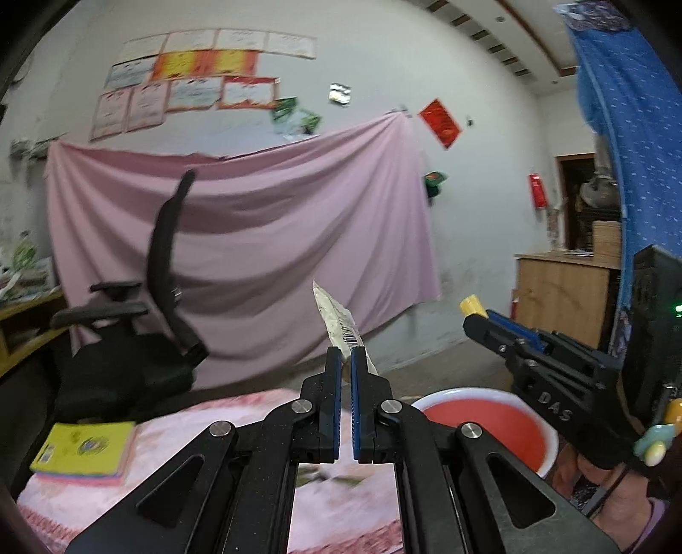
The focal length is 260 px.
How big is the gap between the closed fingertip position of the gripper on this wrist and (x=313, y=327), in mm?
1046

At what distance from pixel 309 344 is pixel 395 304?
1.670 ft

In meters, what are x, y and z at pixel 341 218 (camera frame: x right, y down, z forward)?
(-0.003, -0.316, 1.168)

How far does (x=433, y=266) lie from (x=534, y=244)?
6.201 ft

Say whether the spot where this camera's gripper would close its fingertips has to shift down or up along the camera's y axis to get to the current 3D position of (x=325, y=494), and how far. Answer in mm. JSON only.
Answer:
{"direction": "down", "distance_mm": 182}

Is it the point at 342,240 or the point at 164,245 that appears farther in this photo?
the point at 342,240

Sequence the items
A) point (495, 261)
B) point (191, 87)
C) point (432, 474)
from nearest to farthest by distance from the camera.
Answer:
point (432, 474) → point (191, 87) → point (495, 261)

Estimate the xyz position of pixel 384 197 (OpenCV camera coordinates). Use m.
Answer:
(0.210, -0.451, 1.252)

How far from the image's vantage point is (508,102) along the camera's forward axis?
76.69 inches

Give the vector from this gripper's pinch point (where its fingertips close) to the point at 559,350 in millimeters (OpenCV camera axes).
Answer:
(162, 12, 10)

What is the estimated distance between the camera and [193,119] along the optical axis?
2.746 feet

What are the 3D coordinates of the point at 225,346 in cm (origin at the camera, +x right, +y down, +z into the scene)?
(-47.3, 24.0, 97.0)

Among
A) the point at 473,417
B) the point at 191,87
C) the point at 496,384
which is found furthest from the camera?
the point at 496,384

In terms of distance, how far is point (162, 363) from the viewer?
0.553m

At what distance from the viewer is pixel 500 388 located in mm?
1150

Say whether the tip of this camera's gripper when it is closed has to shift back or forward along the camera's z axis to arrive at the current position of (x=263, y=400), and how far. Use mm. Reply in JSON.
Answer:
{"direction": "forward", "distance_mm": 268}

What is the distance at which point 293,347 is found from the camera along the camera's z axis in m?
1.121

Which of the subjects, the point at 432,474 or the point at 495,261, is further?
the point at 495,261

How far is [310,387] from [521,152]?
3163 mm

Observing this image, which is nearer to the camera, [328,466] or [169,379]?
[328,466]

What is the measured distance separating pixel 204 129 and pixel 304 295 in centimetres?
88.3

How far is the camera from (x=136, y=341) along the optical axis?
0.685 meters

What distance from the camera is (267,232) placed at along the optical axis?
103.7 cm

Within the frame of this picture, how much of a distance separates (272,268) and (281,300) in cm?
14.9

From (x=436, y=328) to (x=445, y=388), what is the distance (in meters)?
0.466

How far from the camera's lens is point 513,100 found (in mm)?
2023

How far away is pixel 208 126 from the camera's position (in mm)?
876
